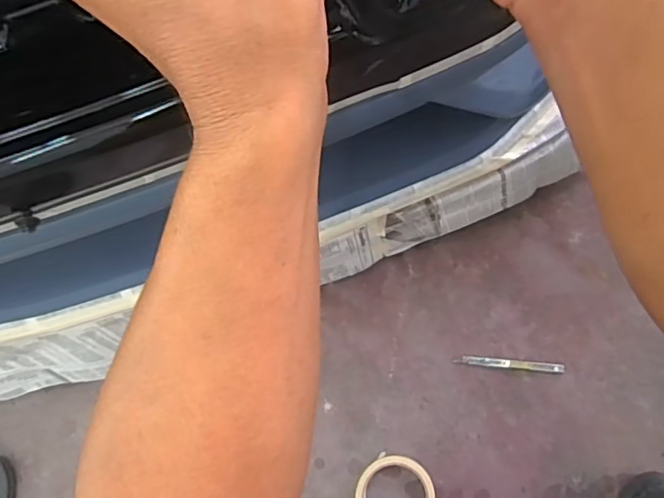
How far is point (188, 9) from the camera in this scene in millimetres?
151

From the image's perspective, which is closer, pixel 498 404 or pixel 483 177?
pixel 483 177

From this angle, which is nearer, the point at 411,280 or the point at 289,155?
the point at 289,155

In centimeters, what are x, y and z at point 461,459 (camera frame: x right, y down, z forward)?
(16.7, 26.8, 67.8)

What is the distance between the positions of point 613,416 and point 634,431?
0.030 metres

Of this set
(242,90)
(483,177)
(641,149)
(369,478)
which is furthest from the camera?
(369,478)

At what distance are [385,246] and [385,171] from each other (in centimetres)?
14.4

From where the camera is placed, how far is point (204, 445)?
19.8 centimetres

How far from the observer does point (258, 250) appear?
0.608 ft

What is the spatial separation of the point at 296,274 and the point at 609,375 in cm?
62.5

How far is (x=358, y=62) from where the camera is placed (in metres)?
0.377

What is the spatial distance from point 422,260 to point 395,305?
2.90 inches

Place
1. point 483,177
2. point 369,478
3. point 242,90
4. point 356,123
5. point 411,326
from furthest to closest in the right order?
point 411,326 > point 369,478 > point 483,177 > point 356,123 > point 242,90

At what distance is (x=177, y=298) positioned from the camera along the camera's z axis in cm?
19.2

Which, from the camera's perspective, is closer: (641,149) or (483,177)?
(641,149)

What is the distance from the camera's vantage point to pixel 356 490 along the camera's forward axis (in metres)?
0.669

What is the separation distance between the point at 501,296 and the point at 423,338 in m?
0.122

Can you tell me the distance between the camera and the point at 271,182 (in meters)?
0.177

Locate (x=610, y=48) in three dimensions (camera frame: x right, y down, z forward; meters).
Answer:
(0.095, -0.068, 0.179)

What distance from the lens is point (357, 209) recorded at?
579mm

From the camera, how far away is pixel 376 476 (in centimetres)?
69.0

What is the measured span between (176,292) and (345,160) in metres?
0.383

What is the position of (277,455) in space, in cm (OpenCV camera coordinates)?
(-2.0, 8.1, 21.8)
